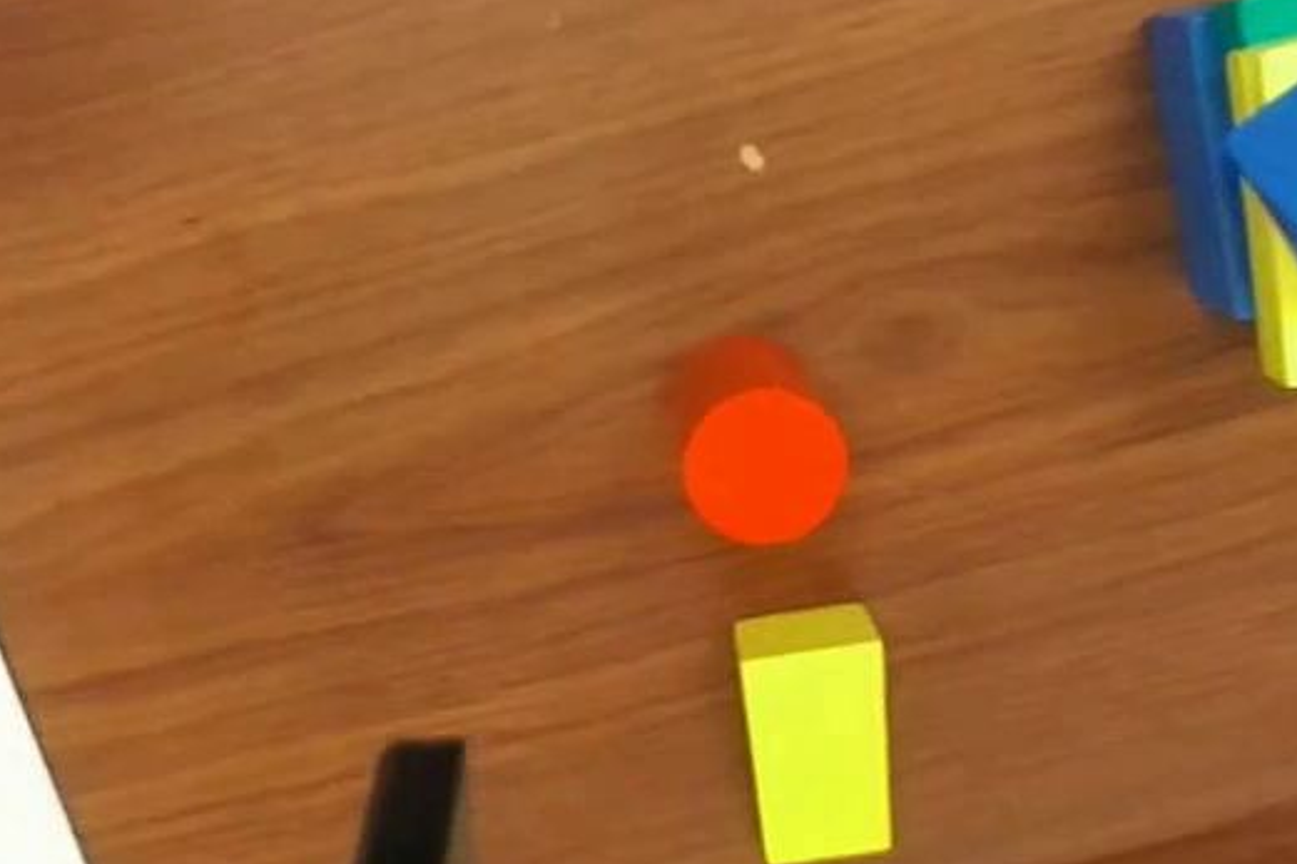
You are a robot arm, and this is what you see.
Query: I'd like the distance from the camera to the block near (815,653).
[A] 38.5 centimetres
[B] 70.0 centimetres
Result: A
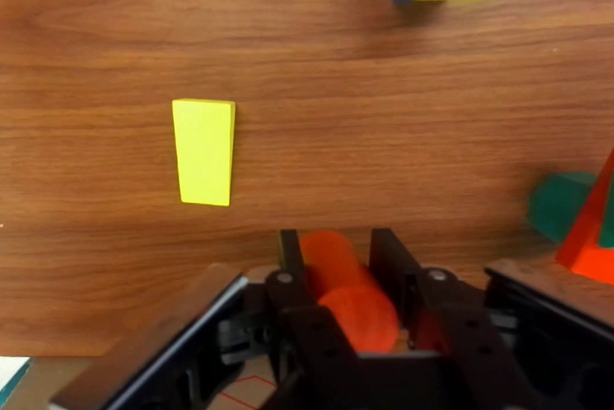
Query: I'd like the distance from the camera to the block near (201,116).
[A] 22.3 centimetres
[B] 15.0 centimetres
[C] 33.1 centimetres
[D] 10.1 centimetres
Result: A
